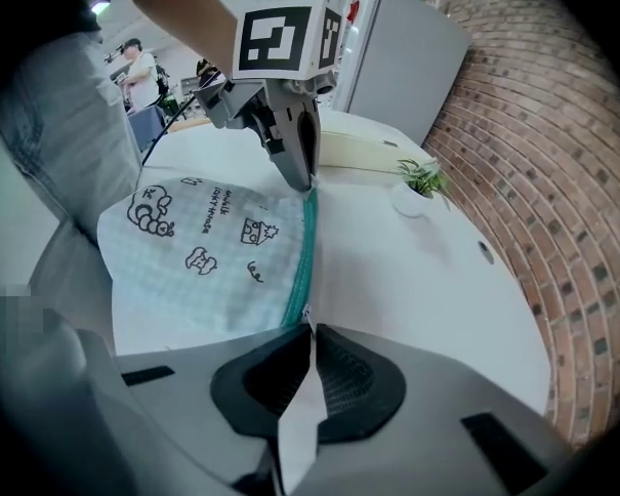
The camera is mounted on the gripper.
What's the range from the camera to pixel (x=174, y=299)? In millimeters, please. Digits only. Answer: 79
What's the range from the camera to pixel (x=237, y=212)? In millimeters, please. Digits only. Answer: 125
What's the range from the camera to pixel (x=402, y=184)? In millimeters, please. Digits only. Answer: 187
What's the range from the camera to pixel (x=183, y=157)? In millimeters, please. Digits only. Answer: 225
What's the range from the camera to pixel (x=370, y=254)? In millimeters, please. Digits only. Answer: 156
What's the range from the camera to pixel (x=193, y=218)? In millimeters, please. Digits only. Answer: 98
